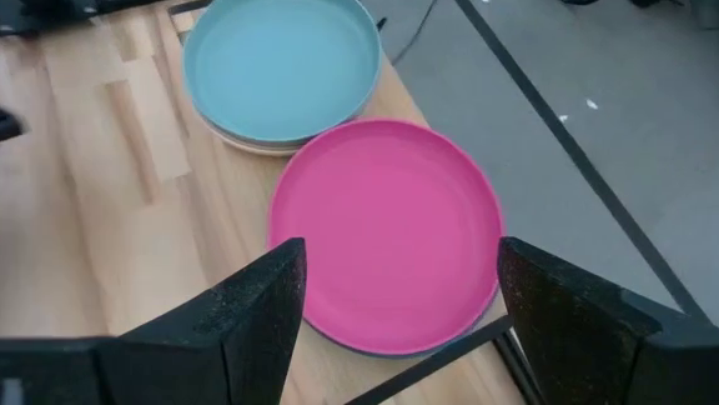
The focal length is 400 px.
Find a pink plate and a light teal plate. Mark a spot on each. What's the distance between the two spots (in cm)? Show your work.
Pink plate: pixel (385, 233), depth ~ 35.6 cm
Light teal plate: pixel (280, 56), depth ~ 40.7 cm
Offset across the image ~ 20.1 cm
Depth offset = 40.7 - 35.6 = 5.1 cm
Total distance = sqrt(offset across the image**2 + depth offset**2) = sqrt(20.1**2 + 5.1**2) = 20.7 cm
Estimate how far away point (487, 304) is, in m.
0.317
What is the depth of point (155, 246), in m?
0.481
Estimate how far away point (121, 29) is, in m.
0.606
